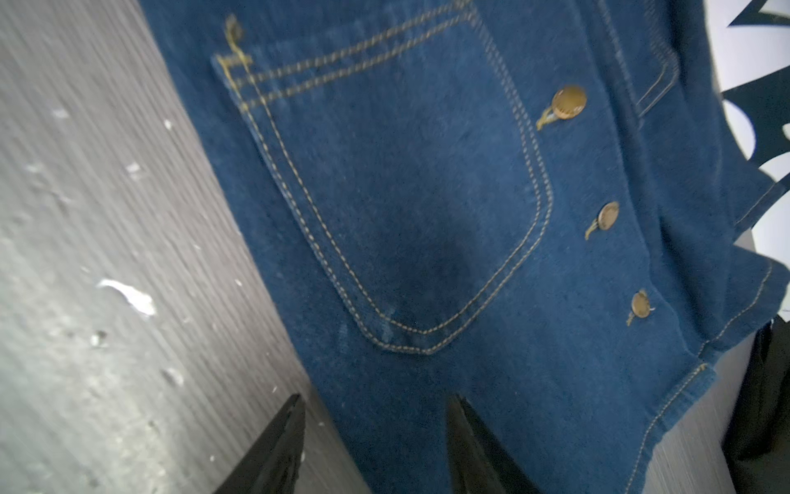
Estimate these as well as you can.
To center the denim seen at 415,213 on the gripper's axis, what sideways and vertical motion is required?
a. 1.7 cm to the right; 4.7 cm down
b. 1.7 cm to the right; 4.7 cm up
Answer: b. 1.7 cm to the right; 4.7 cm up
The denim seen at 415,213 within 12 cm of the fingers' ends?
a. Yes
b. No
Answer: a. Yes
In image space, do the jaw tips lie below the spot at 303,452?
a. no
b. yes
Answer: a. no
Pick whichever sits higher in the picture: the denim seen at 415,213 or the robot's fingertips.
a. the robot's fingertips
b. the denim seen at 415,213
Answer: b. the denim seen at 415,213
